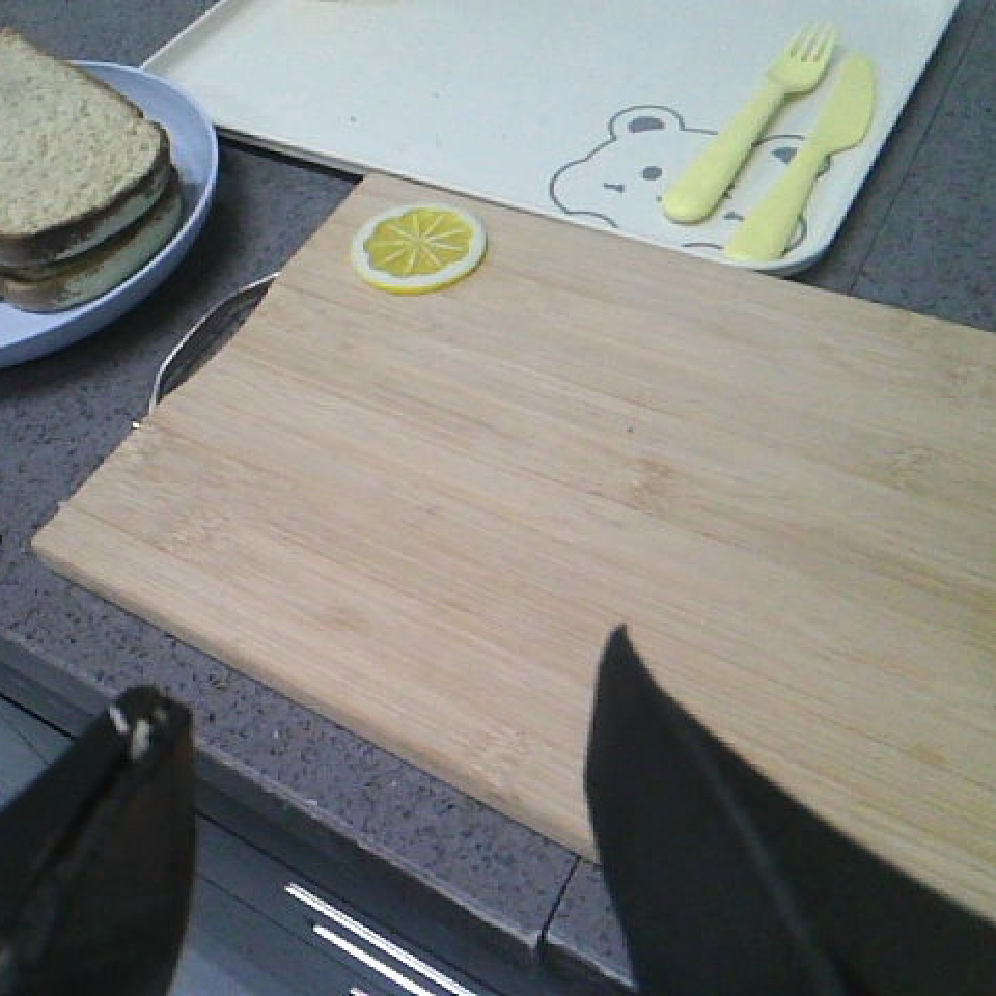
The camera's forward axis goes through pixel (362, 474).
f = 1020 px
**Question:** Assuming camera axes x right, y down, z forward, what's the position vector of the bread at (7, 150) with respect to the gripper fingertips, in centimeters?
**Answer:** [-16.2, -17.7, 34.4]

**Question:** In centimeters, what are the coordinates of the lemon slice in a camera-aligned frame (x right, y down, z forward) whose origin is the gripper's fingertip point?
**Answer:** [2.1, -12.9, 32.2]

